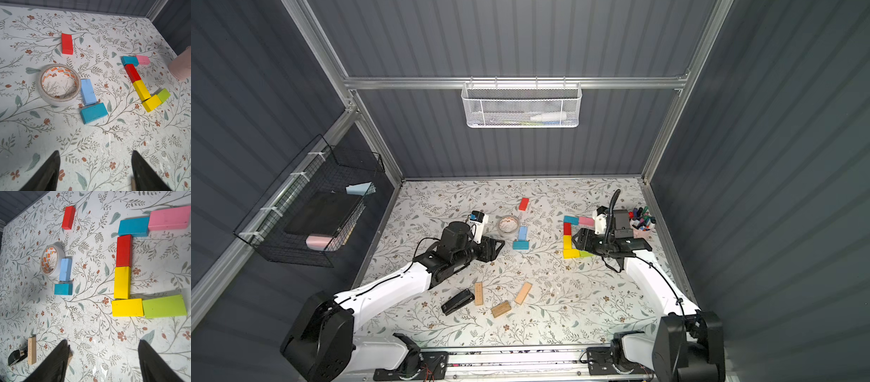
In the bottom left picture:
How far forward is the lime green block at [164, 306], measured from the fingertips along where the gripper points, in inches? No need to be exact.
3 in
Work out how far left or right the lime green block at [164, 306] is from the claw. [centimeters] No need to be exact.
Right: 10 cm
